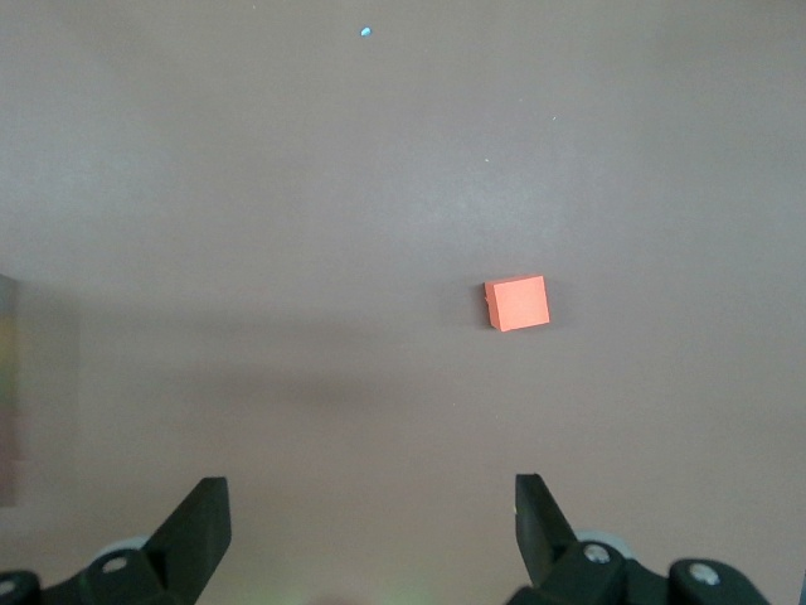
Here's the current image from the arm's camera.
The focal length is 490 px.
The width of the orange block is 70mm.
